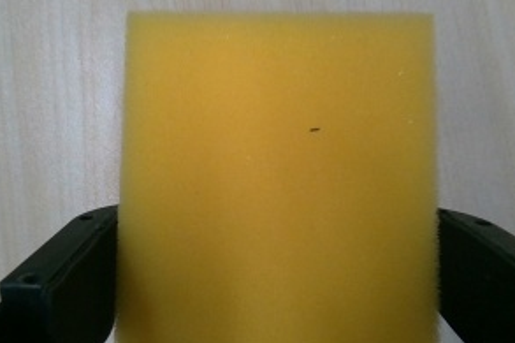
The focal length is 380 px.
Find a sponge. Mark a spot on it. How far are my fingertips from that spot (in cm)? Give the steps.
Where the fingertips would meet: pixel (268, 219), depth ≈ 11.2 cm
Sponge: pixel (276, 215), depth ≈ 7.1 cm
Forward = object depth - fingertip depth = 7.1 - 11.2 = -4.1 cm
Right of the fingertips ≈ -0.2 cm
Down from the fingertips ≈ -0.3 cm
Total distance = √(forward² + right² + down²) = √((-4.1)² + (-0.2)² + (-0.3)²) = 4.1 cm
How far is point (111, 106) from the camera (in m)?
0.121
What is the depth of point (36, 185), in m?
0.120
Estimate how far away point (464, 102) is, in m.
0.117
